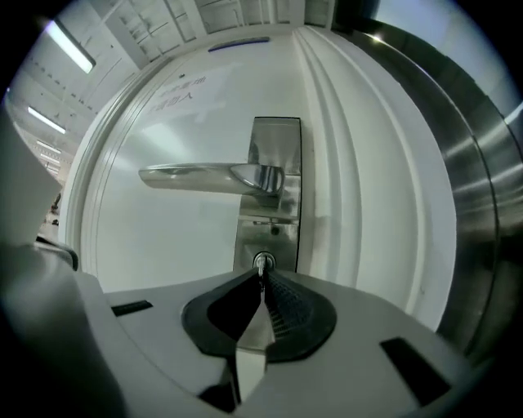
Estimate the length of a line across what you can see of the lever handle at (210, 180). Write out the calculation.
Actual span ≈ 1.9 cm
Edges: (210, 191), (212, 163)
Apparent span = √((212 - 210)² + (191 - 163)²) = 28 px
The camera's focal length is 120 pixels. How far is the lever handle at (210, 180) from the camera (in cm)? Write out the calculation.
Depth = focal length · actual span / apparent span = 120 · 1.9 / 28 = 8.1 cm
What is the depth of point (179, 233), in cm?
14.3
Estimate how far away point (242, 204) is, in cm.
13.0
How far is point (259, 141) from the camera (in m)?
0.149
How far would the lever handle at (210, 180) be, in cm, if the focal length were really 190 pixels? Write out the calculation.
Depth = focal length · actual span / apparent span = 190 · 1.9 / 28 = 12.9 cm
